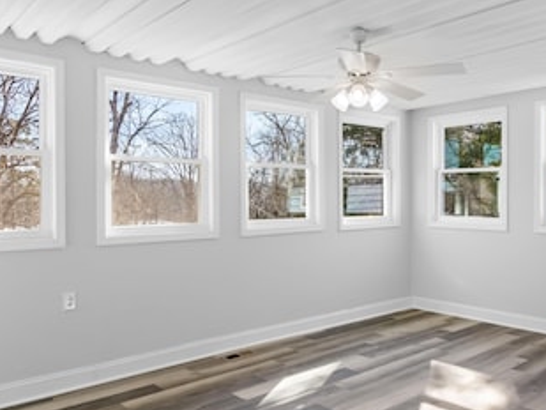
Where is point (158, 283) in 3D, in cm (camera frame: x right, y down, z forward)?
(-90, 63, 453)

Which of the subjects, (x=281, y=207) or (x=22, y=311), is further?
(x=281, y=207)

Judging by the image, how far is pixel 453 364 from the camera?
14.0 feet

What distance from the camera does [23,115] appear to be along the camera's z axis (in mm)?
4048

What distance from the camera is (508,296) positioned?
214 inches

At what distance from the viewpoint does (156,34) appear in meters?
3.79

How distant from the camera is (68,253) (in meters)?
4.12

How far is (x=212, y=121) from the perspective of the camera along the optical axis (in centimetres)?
486

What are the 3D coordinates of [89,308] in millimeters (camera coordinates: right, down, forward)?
(-1321, 758, 4199)

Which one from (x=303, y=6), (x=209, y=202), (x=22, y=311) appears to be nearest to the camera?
(x=303, y=6)

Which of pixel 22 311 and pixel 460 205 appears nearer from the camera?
pixel 22 311

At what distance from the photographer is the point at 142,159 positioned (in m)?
4.53

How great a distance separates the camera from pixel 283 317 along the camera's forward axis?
527cm

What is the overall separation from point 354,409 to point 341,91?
207 centimetres

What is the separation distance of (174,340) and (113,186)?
1.33 m

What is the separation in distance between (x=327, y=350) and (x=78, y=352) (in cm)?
198

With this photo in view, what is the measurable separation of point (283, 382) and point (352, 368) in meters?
0.61

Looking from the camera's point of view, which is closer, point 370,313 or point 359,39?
point 359,39

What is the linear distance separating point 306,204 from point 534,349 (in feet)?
8.31

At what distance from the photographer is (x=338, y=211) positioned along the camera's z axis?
5718 millimetres

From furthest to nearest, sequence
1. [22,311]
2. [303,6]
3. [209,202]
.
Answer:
[209,202], [22,311], [303,6]

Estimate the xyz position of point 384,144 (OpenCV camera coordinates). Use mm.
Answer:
(1321, -713, 6312)

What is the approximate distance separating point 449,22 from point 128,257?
289cm
